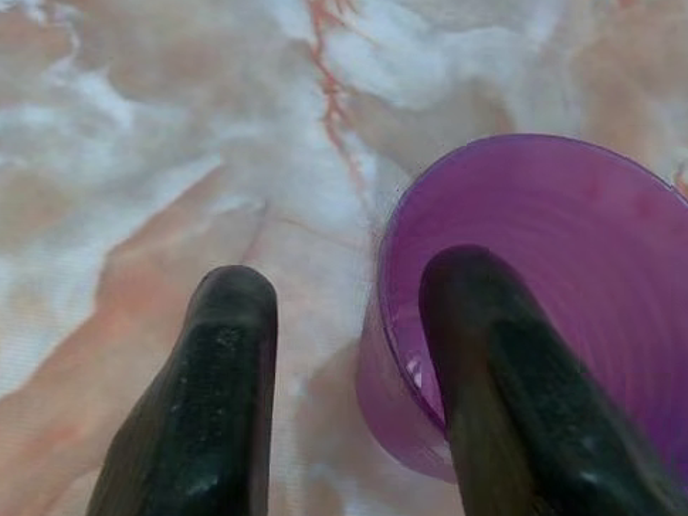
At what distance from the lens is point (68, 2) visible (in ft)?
0.756

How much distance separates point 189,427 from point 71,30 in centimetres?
21.8

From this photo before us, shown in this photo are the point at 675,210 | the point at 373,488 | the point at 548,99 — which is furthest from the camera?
the point at 548,99

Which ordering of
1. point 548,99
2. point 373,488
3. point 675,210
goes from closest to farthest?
point 675,210
point 373,488
point 548,99

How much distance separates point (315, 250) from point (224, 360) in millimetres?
133

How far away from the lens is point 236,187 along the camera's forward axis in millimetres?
206

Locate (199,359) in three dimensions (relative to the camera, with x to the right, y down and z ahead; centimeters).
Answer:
(-1.8, 1.2, 7.0)

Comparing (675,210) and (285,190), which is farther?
(285,190)

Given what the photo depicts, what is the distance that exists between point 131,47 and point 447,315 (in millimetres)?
193

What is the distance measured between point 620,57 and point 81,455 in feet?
0.904

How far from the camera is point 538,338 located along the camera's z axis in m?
0.074

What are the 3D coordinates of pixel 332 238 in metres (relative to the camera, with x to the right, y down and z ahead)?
(-0.004, -0.007, 0.205)

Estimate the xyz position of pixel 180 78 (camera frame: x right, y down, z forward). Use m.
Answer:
(-0.064, -0.071, 0.223)

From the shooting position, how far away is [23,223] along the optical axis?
18.7cm

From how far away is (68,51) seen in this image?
0.720ft

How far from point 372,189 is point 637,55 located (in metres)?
0.155

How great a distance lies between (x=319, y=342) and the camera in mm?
188

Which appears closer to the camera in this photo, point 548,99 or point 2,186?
point 2,186

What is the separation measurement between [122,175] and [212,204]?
0.110 feet

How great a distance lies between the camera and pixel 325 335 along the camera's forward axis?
189 millimetres

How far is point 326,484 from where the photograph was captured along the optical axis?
0.557 feet

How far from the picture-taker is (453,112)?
0.787ft
